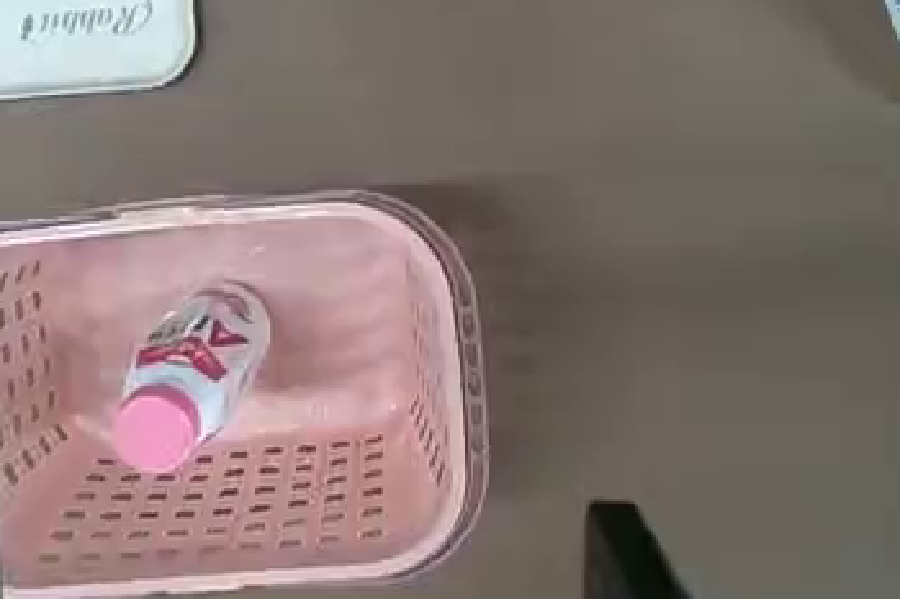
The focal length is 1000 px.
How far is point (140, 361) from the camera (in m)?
0.499
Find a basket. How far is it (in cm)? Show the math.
Location: (222, 515)
Endpoints: (167, 203), (196, 593)
Size in the image = sqrt((196 - 167)^2 + (593 - 203)^2) = 391 px
True size ≈ 20.2 cm
Depth = focal length * true size / size in the image = 1000 * 20.2 / 391 = 51.7 cm
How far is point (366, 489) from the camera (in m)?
0.578
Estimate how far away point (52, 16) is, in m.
0.643
